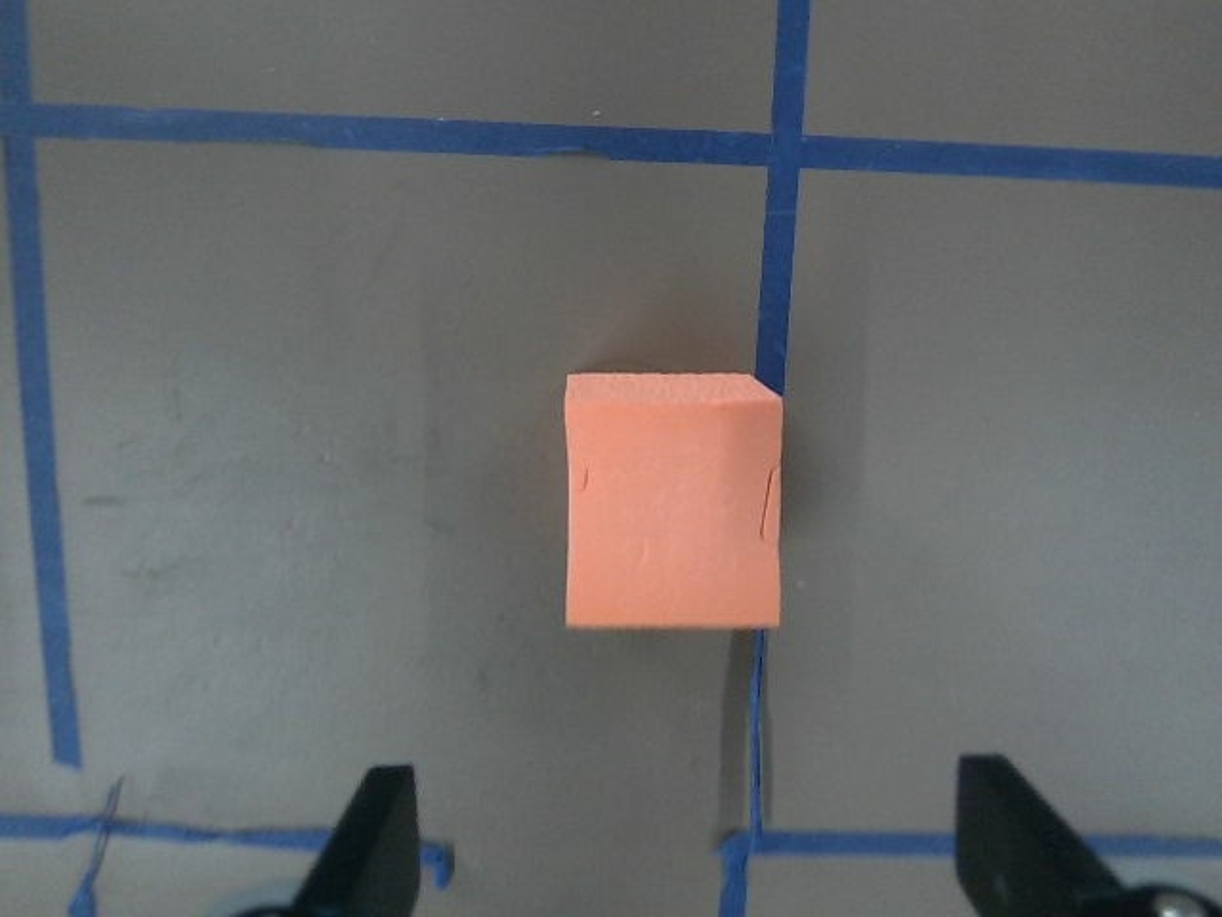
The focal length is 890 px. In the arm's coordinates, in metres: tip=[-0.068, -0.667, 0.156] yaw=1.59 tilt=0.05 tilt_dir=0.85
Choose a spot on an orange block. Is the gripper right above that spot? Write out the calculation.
Orange block: at (673, 453)
Spot straight below the gripper: (651, 634)
Error right in the image ~ 0.006 m
Error up in the image ~ 0.050 m
Image right, in the arm's axes = (cos(yaw), sin(yaw)) = (cos(1.59), sin(1.59)) = (-0.019, 1.000)
Image up, in the arm's axes = (-sin(yaw), cos(yaw)) = (-1.000, -0.019)
Move = error right * image right + error up * image up = 0.006 * (-0.019, 1.000) + 0.050 * (-1.000, -0.019) = (-0.050, 0.005) m
Target = tip + move = (-0.068, -0.667) + (-0.050, 0.005) = (-0.118, -0.662) m
Distance to move = sqrt((-0.050)**2 + 0.005**2) = 0.050 m
Lined up (within 0.02 m)? 0.050 >= 0.02, so no
